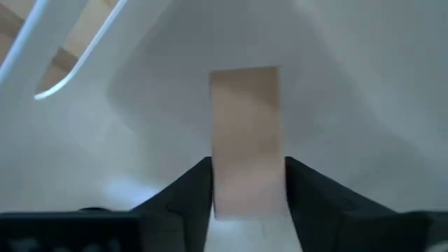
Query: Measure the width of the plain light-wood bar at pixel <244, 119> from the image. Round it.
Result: 3 cm
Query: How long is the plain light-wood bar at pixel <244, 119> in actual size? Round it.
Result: 6 cm
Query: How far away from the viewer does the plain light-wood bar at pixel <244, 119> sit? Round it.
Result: 9 cm
